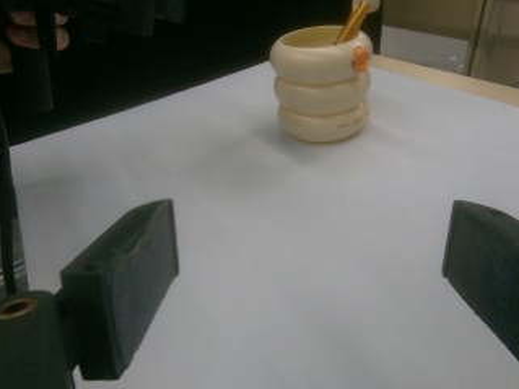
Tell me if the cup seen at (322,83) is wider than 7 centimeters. yes
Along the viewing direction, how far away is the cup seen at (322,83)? 33.8 centimeters
